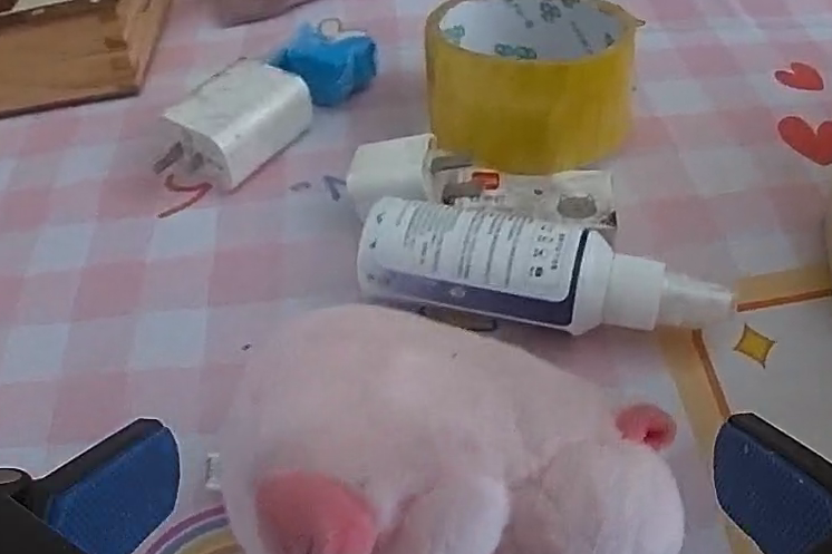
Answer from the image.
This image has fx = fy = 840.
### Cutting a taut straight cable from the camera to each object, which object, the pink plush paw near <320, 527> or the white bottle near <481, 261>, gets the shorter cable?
The pink plush paw.

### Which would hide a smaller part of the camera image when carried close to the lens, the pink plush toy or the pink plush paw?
The pink plush paw.

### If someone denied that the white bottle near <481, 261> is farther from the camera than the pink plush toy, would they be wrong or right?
Wrong.

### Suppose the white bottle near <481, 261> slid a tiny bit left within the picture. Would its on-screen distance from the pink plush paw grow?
No.

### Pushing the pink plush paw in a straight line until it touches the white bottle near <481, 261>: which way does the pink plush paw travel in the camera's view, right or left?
Right.

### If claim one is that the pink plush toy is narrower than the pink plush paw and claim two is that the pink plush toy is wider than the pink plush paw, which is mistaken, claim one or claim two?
Claim one.

